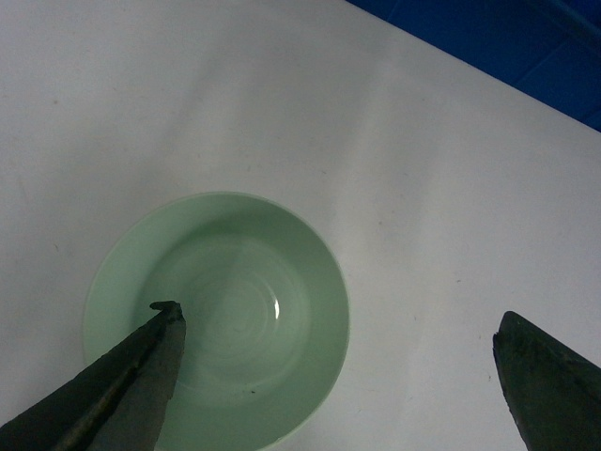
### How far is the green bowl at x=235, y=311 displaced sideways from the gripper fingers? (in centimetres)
4.9 to the left

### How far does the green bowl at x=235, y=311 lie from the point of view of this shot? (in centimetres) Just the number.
20.7

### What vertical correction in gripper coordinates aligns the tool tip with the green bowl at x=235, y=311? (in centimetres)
7.0 down

